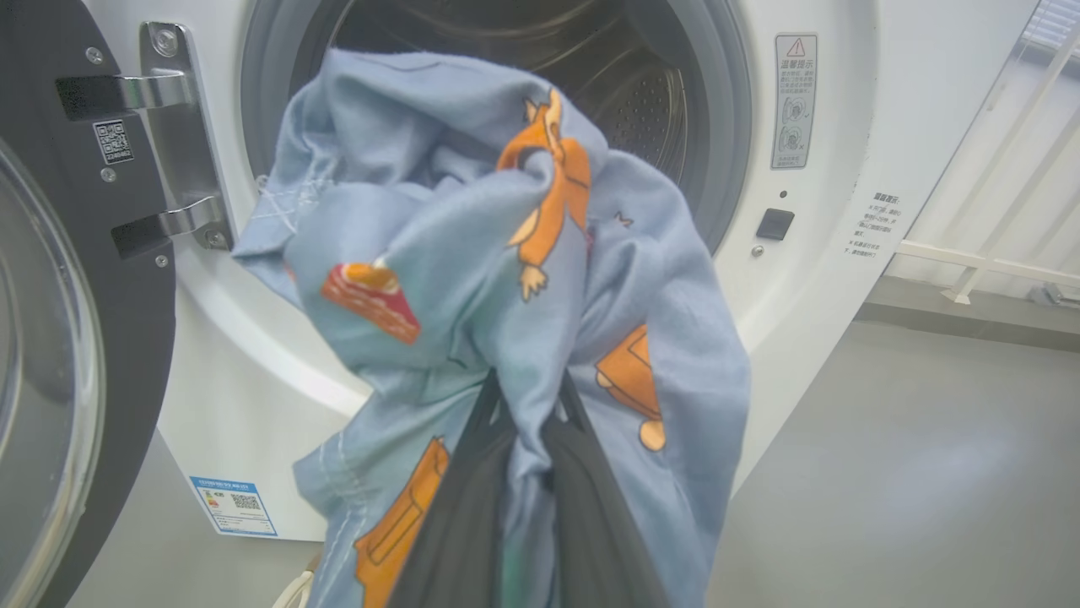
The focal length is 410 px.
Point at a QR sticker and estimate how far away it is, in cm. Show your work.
Position in the image: (112, 141)
Opposite edges: (106, 121), (120, 162)
Apparent span = sqrt((120 - 106)**2 + (162 - 121)**2) = 43 px
True span ~ 2.0 cm
Depth = focal length * true span / apparent span = 410 * 2.0 / 43 = 19.1 cm
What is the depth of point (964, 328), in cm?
123.3
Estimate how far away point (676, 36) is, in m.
0.231
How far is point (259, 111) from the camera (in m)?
0.235
